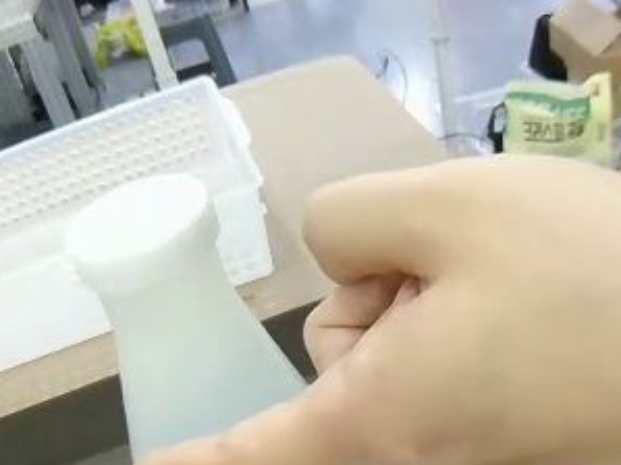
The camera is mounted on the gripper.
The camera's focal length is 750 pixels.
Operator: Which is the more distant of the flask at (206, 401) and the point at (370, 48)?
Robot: the point at (370, 48)
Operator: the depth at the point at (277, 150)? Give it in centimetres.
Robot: about 64.8 centimetres
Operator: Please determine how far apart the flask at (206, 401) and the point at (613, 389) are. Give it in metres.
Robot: about 0.142 metres
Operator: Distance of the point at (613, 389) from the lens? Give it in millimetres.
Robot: about 135 millimetres
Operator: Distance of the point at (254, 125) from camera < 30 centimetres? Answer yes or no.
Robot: no
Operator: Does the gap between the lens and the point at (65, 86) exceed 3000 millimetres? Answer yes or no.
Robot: no
